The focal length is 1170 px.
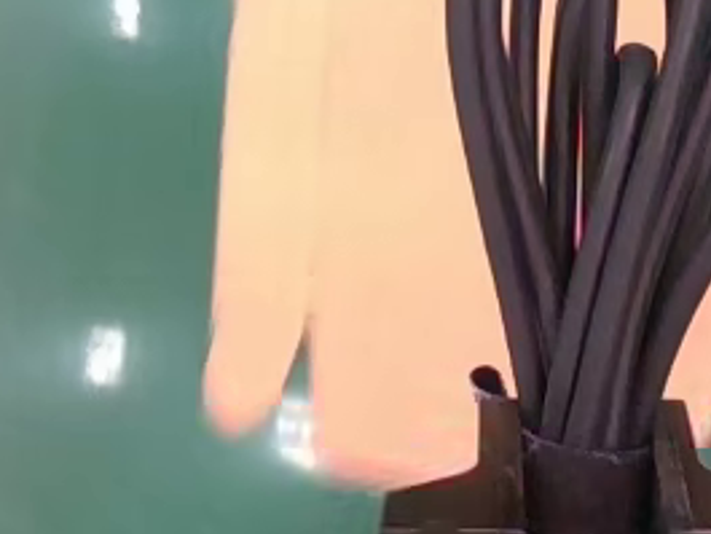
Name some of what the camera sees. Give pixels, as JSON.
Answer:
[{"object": "data cable", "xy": [623, 165]}]

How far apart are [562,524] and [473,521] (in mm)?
19

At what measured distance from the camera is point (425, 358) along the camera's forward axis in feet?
1.25

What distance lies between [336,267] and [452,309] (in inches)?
2.24

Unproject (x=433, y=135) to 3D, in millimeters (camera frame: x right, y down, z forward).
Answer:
(26, -41, 380)

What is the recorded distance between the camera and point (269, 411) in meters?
0.44

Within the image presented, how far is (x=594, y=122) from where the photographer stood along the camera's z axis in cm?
14.6

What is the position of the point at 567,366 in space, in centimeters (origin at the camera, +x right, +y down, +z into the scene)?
(2.7, 1.3, 14.6)

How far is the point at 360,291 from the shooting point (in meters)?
0.40

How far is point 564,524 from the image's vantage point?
14.6 centimetres

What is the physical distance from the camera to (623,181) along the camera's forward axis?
0.14m

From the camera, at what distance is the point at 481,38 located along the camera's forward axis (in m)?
0.15

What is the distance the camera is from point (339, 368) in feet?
1.35
